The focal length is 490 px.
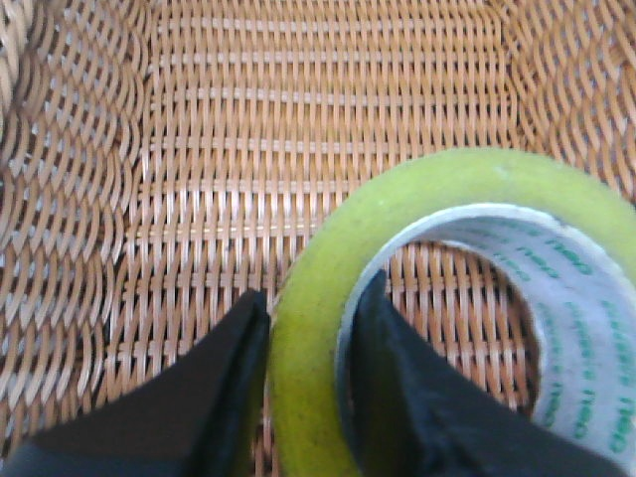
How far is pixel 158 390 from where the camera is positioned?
7.5 centimetres

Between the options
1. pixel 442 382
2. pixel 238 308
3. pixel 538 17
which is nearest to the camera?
pixel 442 382

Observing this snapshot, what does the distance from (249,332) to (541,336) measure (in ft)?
0.37

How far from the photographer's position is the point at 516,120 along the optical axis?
8.88 inches

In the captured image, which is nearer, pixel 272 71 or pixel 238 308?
pixel 238 308

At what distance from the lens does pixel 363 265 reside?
0.373 feet

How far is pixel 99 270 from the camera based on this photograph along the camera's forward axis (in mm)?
179

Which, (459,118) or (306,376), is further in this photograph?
(459,118)

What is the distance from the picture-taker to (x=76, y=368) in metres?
0.16

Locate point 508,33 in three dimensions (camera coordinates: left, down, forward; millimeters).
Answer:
(-93, -89, 240)

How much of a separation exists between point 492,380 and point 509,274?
0.04m

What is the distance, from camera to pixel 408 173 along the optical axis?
0.394 feet

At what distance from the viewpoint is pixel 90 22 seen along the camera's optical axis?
0.648 feet

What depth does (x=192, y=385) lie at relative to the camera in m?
0.08

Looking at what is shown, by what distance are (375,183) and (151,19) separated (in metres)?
0.17

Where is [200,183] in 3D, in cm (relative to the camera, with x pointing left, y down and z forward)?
(5.0, -1.4, 20.4)

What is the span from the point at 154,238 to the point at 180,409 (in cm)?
13.5
